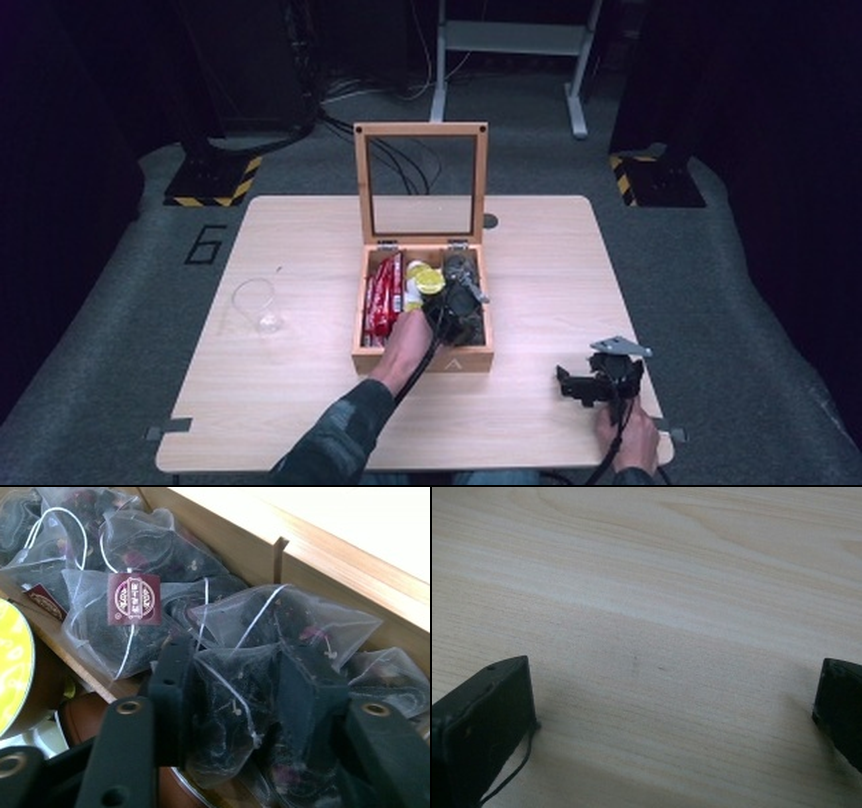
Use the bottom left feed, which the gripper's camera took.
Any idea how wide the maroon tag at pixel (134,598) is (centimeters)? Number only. 2.0
